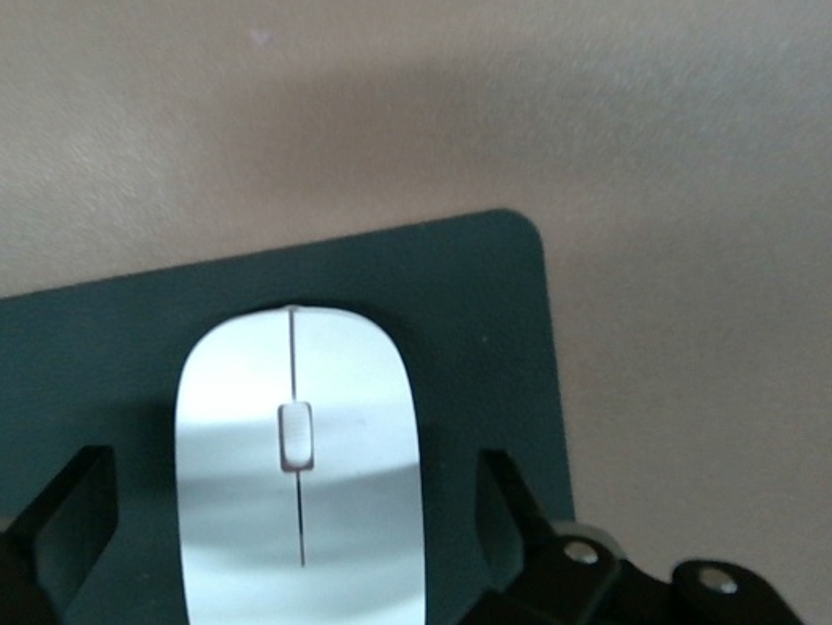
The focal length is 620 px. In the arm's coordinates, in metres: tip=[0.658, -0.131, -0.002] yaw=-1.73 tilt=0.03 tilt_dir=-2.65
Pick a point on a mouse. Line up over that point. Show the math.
Mouse: pixel (297, 460)
Going straight down, the gripper lands at: (296, 483)
Gap right in the image ≈ 0.002 m
Gap up in the image ≈ 0.019 m
Image right, in the arm's axes = (cos(yaw), sin(yaw)) = (cos(-1.73), sin(-1.73)) = (-0.159, -0.987)
Image up, in the arm's axes = (-sin(yaw), cos(yaw)) = (0.987, -0.159)
Move = gap right · image right + gap up · image up = 0.002 · (-0.159, -0.987) + 0.019 · (0.987, -0.159) = (0.018, -0.005) m
New position = tip + move = (0.658, -0.131) + (0.018, -0.005) = (0.676, -0.136) m
Length of the move = √(0.018² + (-0.005)²) = 0.019 m
Already lined up (within 0.02 m)? 0.019 < 0.02, so yes
